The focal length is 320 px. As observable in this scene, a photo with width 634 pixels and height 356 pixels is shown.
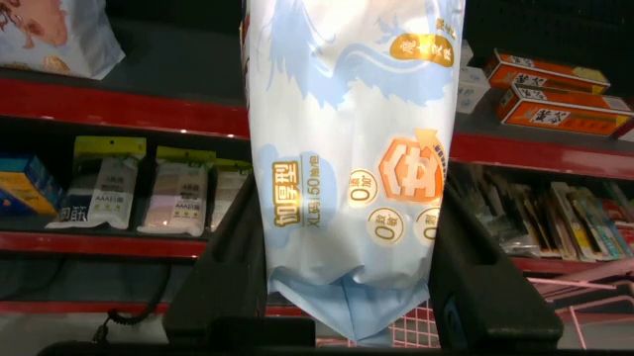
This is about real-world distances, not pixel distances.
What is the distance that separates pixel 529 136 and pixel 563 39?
11.50 inches

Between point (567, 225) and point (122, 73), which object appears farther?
point (567, 225)

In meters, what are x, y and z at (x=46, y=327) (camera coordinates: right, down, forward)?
(-0.830, 0.463, 1.002)

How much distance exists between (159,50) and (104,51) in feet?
0.22

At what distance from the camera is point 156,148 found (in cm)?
80.5

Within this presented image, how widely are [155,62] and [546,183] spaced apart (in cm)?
101.4

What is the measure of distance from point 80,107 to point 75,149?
497 millimetres

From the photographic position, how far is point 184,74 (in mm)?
390

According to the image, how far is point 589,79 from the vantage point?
1.481 feet

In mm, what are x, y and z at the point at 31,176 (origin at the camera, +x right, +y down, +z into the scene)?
(-525, -5, 598)

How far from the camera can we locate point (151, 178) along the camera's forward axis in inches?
30.14

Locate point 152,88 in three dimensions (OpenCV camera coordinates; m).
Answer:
(-0.183, -0.103, 0.365)

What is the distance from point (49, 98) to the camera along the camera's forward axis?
13.49 inches

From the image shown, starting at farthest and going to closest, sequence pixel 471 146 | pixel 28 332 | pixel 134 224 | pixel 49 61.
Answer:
1. pixel 28 332
2. pixel 134 224
3. pixel 471 146
4. pixel 49 61

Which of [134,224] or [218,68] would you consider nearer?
[218,68]

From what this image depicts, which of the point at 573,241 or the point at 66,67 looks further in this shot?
the point at 573,241

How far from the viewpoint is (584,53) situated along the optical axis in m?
0.58

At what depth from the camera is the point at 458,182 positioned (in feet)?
2.69

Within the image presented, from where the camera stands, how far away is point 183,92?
37.1 cm

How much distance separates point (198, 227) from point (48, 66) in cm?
43.5

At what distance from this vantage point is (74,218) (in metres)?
0.66

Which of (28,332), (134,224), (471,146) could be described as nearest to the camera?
(471,146)

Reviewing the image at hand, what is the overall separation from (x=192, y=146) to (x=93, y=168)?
0.22m
